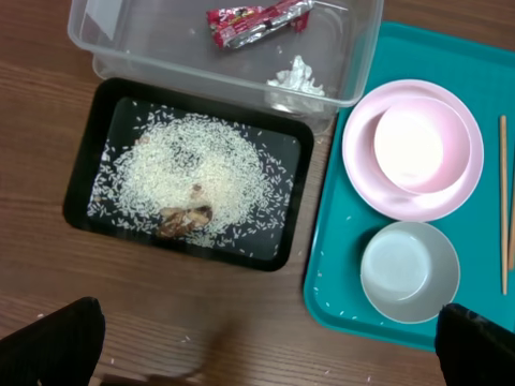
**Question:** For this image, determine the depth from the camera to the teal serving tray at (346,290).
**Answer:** I'd say 44.7 centimetres.

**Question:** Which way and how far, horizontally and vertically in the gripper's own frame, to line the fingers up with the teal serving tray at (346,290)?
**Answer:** It's 9.6 centimetres right and 23.5 centimetres down.

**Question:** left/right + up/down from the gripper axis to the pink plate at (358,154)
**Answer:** The in-plane displacement from the gripper axis to the pink plate at (358,154) amounts to 11.3 centimetres right and 8.1 centimetres down.

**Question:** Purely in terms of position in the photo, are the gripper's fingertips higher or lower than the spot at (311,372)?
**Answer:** In the photo, the gripper's fingertips appear higher than the spot at (311,372).

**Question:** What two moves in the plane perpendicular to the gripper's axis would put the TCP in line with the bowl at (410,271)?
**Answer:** To center the bowl at (410,271) on the tool axis, the gripper moves 18.0 centimetres right and 21.6 centimetres down.

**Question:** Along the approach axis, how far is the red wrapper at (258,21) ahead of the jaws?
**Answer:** The red wrapper at (258,21) is 40.1 centimetres ahead.

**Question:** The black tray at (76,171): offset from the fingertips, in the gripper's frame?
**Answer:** Move the gripper 22.9 centimetres left, 8.3 centimetres down and 30.7 centimetres forward.

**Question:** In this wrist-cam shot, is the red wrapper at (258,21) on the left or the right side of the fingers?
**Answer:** It's left for the red wrapper at (258,21).

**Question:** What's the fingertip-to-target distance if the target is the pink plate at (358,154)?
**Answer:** Approximately 38.4 centimetres.

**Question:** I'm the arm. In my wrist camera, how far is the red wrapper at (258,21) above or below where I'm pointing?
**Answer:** Target offset 7.4 centimetres up.

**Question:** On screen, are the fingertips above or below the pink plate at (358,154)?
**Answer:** The fingertips appear below the pink plate at (358,154) in the picture.

